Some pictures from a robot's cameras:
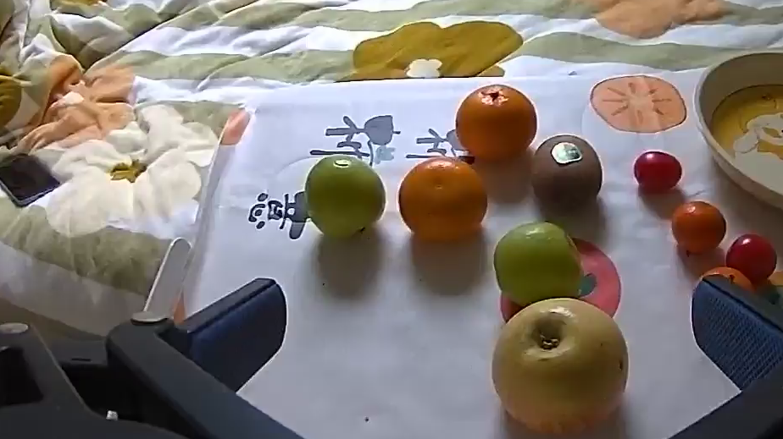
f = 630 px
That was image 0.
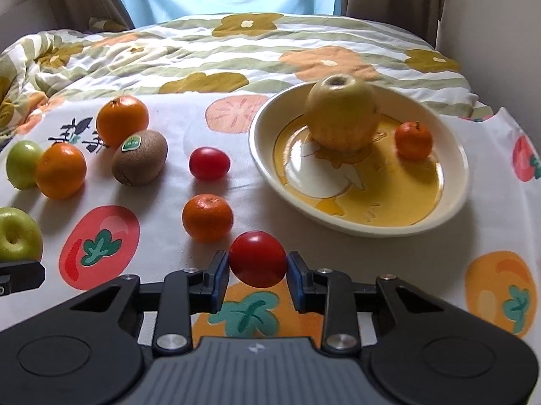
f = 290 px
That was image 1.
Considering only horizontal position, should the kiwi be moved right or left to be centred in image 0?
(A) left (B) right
(A) left
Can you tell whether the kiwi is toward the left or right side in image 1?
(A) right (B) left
(B) left
